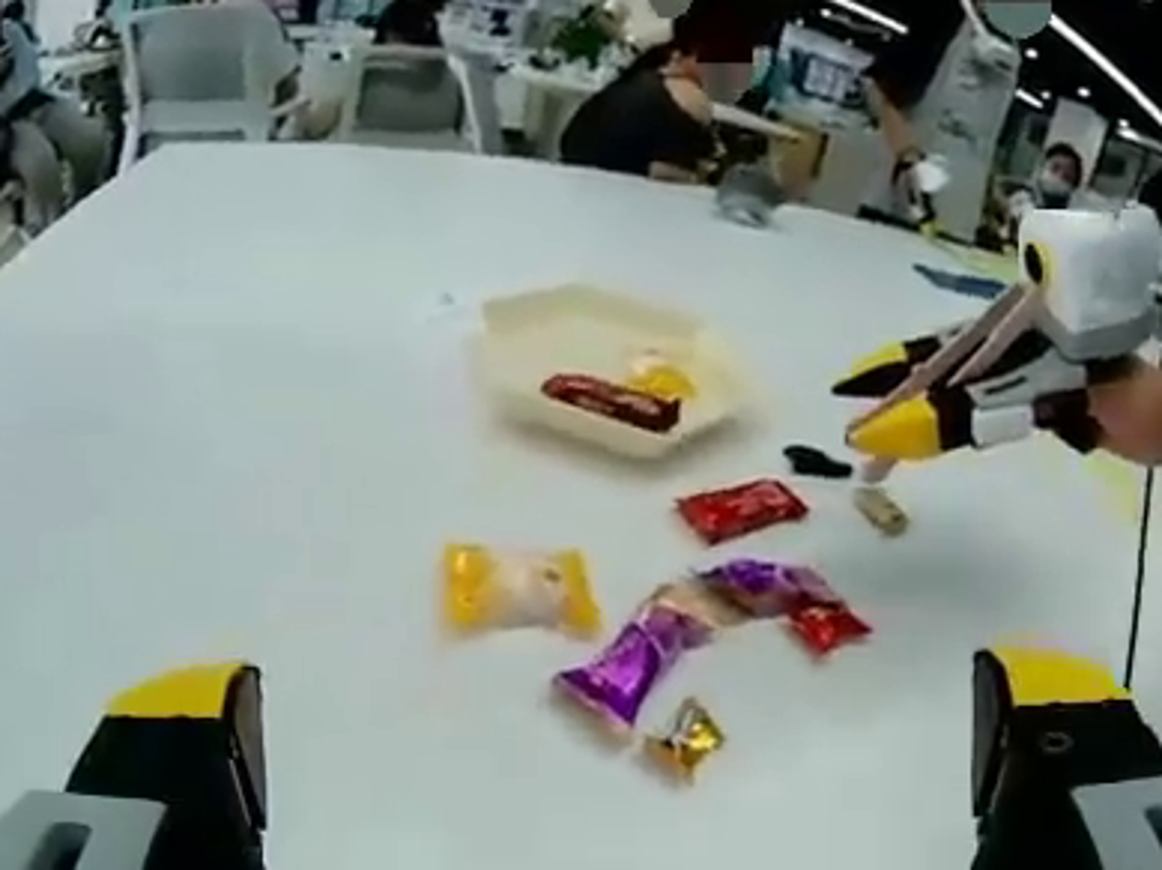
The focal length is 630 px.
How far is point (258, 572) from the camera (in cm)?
26.0
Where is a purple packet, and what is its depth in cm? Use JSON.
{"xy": [658, 635], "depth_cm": 26.5}
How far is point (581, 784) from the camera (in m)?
0.21
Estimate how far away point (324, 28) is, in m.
2.33
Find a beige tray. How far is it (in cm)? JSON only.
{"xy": [560, 330], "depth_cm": 52.0}
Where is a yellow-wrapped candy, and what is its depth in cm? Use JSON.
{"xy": [491, 590], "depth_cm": 27.1}
